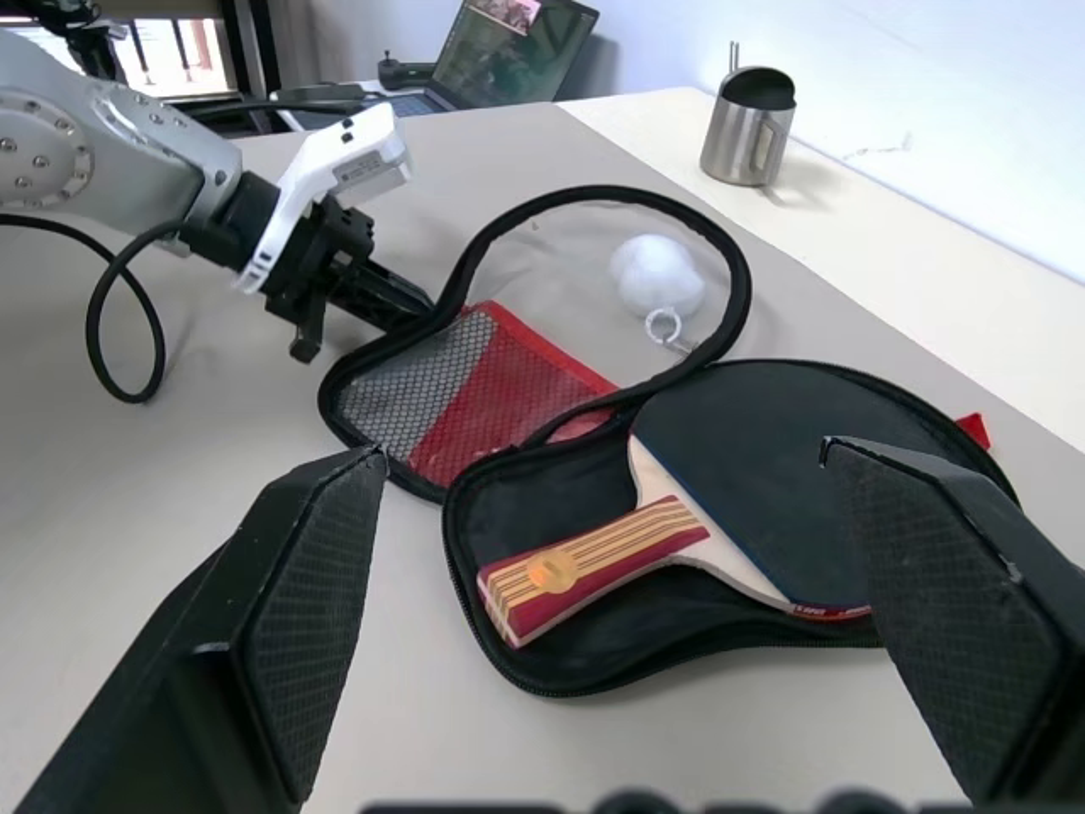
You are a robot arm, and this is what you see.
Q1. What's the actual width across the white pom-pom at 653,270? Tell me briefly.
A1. Something like 5.6 centimeters.

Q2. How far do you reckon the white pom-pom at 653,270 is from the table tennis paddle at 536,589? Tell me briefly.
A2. It's about 24.5 centimeters.

